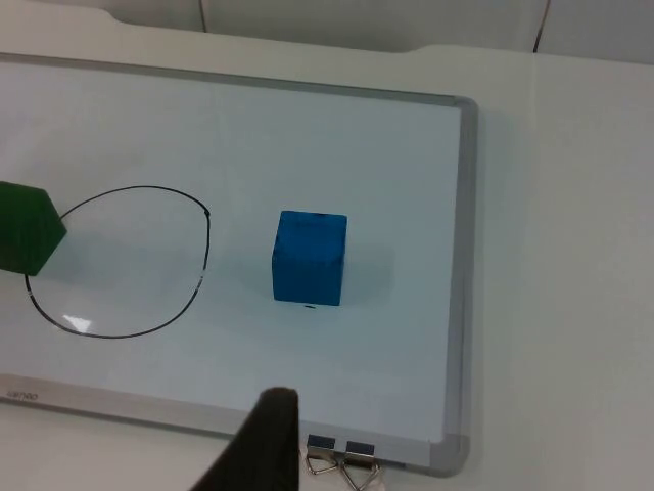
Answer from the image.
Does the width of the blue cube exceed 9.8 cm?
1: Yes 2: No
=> 2
